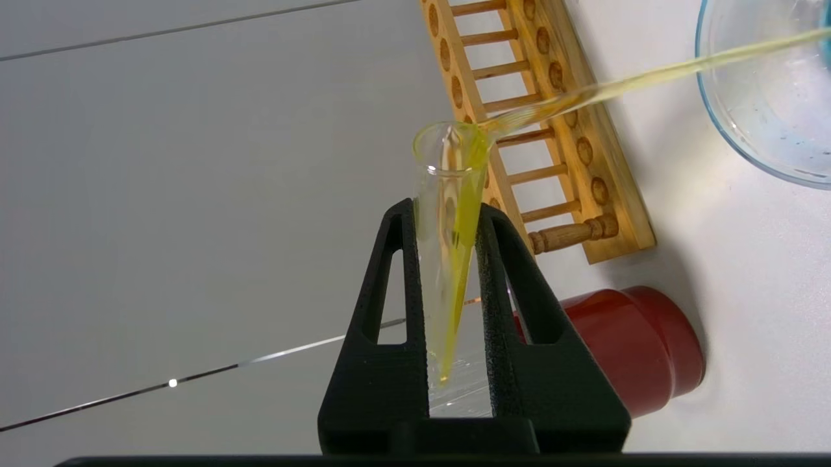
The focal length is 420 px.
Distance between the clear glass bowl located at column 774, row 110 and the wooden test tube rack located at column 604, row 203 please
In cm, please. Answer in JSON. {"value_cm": 13.1}
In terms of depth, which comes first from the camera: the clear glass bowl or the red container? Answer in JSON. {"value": "clear glass bowl"}
